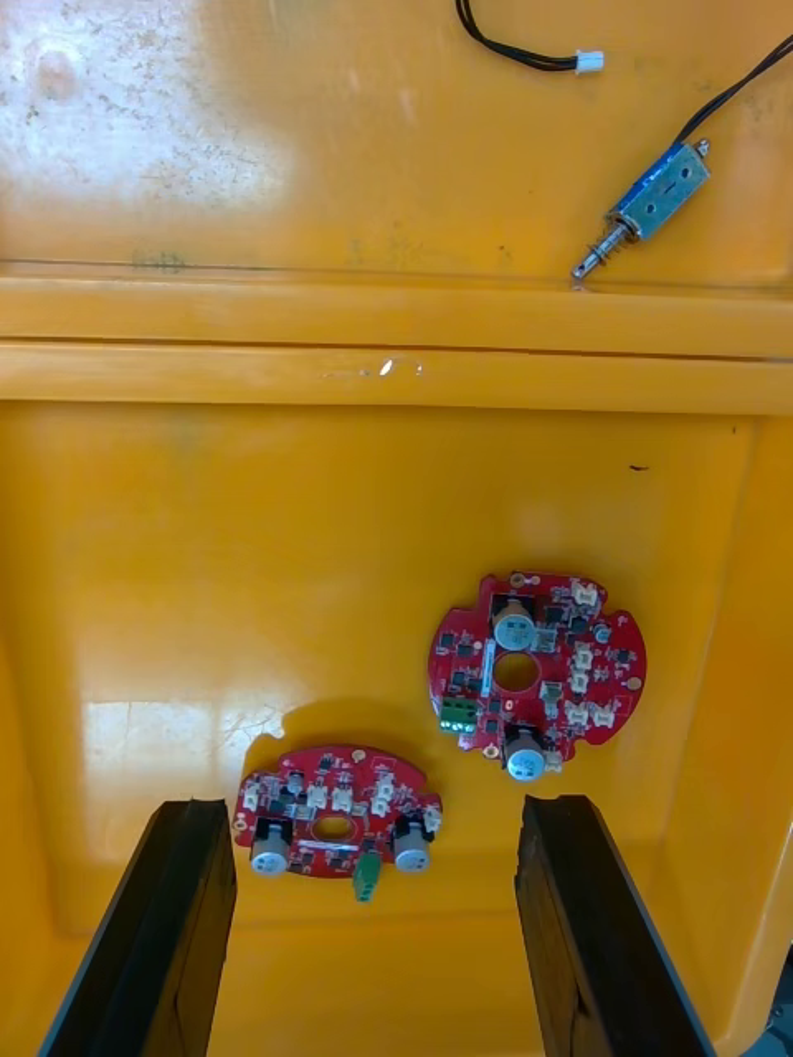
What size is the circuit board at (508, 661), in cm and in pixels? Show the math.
True span ~ 9.0 cm
Endpoints: (433, 644), (639, 691)
Span in the image = sqrt((639 - 433)**2 + (691 - 644)**2) = 211 px
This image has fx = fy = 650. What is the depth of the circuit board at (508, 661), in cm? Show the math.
Distance = focal length * true span / span in the image = 650 * 9.0 / 211 = 27.7 cm
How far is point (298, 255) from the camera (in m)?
0.224
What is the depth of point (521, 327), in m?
0.174
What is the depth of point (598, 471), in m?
0.258
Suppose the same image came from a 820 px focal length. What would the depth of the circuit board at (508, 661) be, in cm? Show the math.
Distance = focal length * true span / span in the image = 820 * 9.0 / 211 = 35.0 cm
